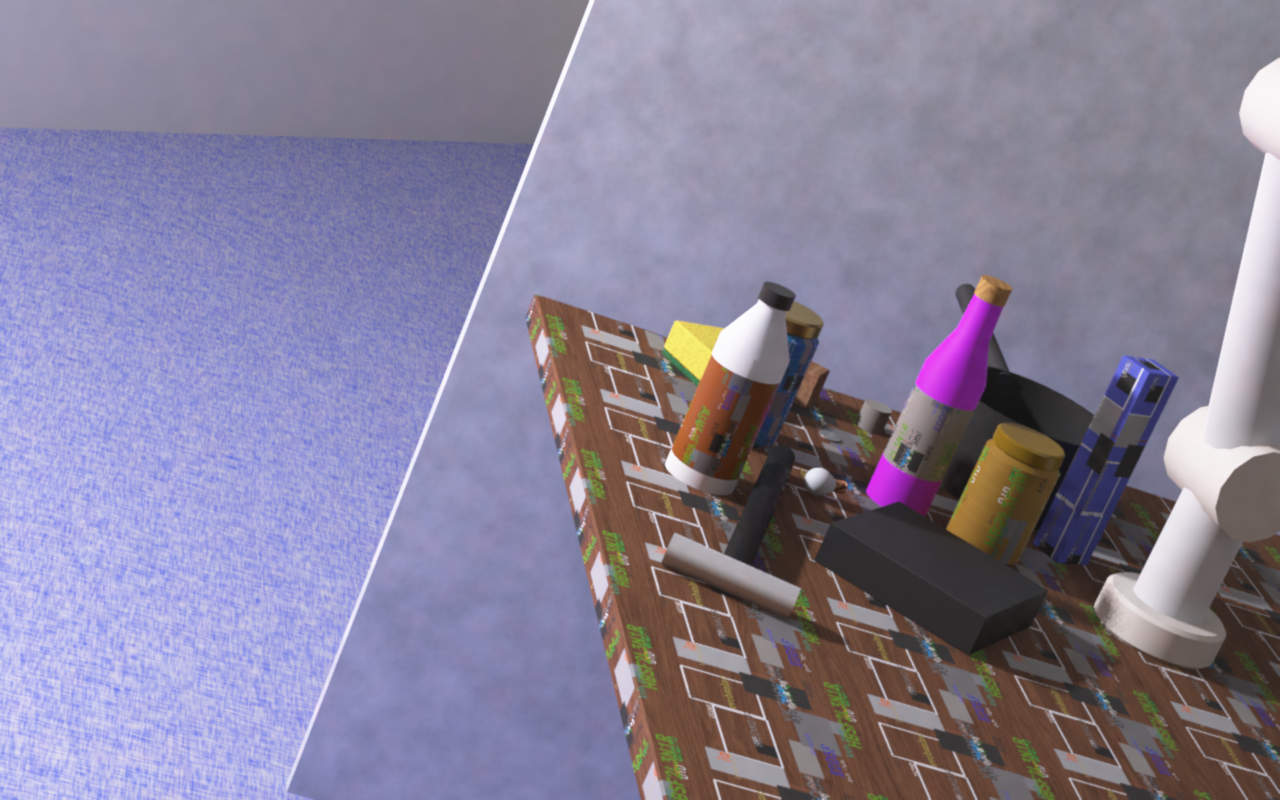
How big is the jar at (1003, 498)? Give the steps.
Actual size: about 11.8 cm
Endpoints: (979, 548), (1036, 431)
Size in the image = sqrt((1036 - 979)^2 + (548 - 431)^2) = 130 px
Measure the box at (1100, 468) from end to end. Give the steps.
Actual size: about 21.0 cm
Endpoints: (1056, 561), (1153, 360)
Size in the image = sqrt((1153 - 1056)^2 + (561 - 360)^2) = 223 px
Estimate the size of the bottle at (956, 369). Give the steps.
Actual size: about 22.7 cm
Endpoints: (896, 501), (998, 279)
Size in the image = sqrt((998 - 896)^2 + (501 - 279)^2) = 244 px
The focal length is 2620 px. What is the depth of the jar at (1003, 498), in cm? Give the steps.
Distance = focal length * actual size / size in the image = 2620 * 11.8 / 130 = 237.8 cm
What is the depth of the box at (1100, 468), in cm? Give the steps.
Distance = focal length * actual size / size in the image = 2620 * 21.0 / 223 = 246.7 cm
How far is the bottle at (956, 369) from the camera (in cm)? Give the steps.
Distance = focal length * actual size / size in the image = 2620 * 22.7 / 244 = 243.7 cm
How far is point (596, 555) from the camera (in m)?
2.078
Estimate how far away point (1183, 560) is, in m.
2.315
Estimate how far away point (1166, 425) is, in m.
2.990
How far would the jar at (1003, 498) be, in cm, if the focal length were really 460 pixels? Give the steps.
Distance = focal length * actual size / size in the image = 460 * 11.8 / 130 = 41.8 cm
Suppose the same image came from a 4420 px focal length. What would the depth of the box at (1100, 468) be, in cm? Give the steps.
Distance = focal length * actual size / size in the image = 4420 * 21.0 / 223 = 416.2 cm
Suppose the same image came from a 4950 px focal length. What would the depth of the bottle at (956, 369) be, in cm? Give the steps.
Distance = focal length * actual size / size in the image = 4950 * 22.7 / 244 = 460.5 cm
